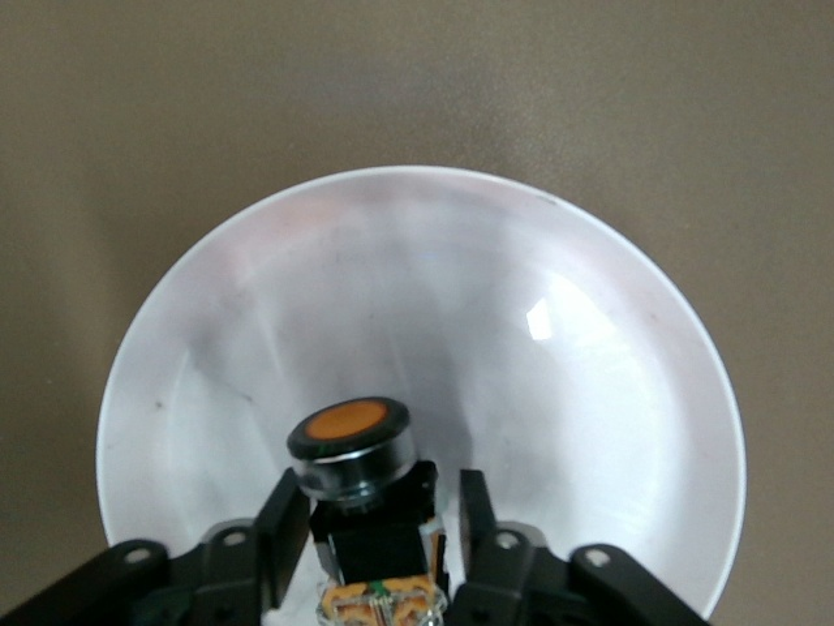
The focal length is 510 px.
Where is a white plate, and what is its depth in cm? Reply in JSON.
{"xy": [459, 294], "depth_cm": 14.6}
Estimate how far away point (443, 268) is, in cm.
14.5
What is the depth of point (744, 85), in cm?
13.9
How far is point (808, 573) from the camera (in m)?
0.16
